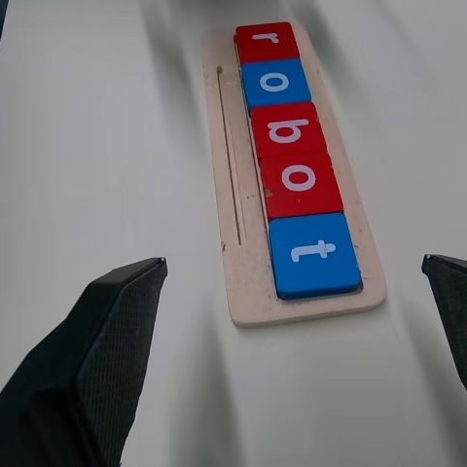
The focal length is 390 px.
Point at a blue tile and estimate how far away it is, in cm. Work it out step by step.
Pixel: (313, 255)
Edge pixels: (273, 260), (353, 250)
Apparent size = √((353 - 273)² + (260 - 250)²) = 81 px
True size ≈ 3.2 cm
Distance = focal length · true size / apparent size = 390 · 3.2 / 81 = 15.4 cm
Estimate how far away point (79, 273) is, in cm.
15.8
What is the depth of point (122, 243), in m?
0.163
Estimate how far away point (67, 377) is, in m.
0.057
